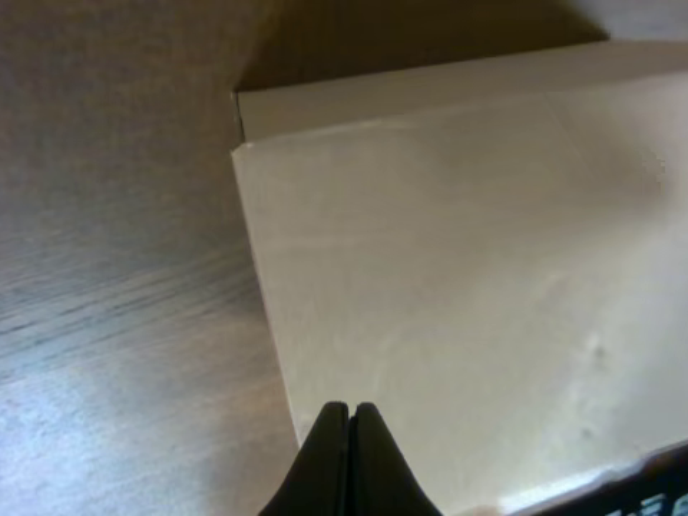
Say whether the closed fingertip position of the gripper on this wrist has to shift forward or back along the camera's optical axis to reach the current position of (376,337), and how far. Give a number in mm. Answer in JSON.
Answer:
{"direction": "forward", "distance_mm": 40}

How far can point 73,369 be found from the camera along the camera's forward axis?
243 millimetres

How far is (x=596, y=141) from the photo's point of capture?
0.13 meters

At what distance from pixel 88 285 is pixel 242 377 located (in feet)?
0.32

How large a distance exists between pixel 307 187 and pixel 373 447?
0.220 feet

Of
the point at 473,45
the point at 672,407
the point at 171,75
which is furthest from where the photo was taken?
the point at 473,45

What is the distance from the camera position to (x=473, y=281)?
5.39 inches

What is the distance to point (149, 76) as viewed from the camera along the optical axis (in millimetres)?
190

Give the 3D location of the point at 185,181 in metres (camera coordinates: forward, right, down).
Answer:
(0.212, -0.071, -0.035)

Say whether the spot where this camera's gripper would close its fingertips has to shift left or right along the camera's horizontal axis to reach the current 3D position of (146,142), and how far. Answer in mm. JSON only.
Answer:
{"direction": "left", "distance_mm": 87}

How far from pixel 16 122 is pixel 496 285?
193 mm

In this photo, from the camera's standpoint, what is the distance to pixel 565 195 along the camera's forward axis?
0.14m

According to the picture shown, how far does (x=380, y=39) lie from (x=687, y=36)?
0.17m

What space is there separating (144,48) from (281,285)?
4.92 inches

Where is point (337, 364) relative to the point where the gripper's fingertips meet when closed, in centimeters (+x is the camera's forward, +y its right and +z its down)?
(4.1, -0.4, -0.3)

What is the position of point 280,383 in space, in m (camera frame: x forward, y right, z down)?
(0.278, -0.038, 0.075)

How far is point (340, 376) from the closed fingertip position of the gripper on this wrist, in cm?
4.2

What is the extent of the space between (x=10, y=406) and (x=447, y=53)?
281 millimetres

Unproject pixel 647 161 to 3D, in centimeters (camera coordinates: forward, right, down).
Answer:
(13.8, 9.3, -3.0)

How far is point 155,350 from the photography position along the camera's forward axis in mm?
249

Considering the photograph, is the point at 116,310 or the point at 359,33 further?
the point at 116,310

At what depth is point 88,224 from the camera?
211mm

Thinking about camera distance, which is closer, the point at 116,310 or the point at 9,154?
the point at 9,154

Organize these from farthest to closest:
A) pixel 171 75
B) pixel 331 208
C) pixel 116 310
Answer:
pixel 116 310 > pixel 171 75 > pixel 331 208

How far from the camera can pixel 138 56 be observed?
0.611 ft

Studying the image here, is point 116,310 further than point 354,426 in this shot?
Yes

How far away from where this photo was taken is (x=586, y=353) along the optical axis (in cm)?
14.9
